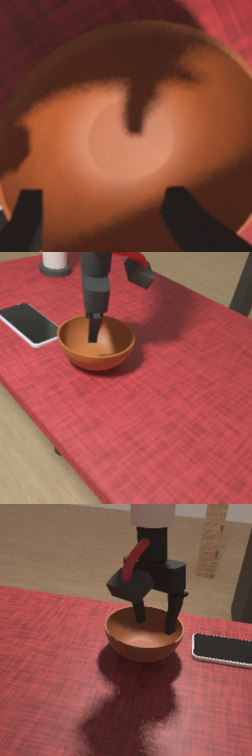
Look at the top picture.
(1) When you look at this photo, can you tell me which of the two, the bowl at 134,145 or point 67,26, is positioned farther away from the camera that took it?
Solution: bowl at 134,145
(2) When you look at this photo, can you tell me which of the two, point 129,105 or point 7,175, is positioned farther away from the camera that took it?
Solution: point 129,105
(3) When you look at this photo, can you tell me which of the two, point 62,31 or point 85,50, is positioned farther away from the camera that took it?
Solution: point 62,31
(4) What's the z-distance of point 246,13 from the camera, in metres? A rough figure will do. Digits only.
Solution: 0.14
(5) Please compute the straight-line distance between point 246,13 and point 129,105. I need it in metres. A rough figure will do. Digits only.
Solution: 0.10
